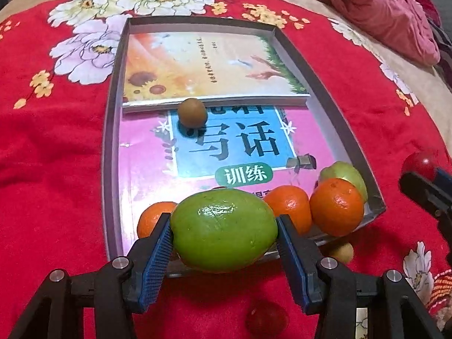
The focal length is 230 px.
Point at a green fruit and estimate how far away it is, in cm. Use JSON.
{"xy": [223, 229], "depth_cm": 9.3}
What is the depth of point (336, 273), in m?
0.069
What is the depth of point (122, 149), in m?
0.178
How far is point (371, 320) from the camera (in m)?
0.056
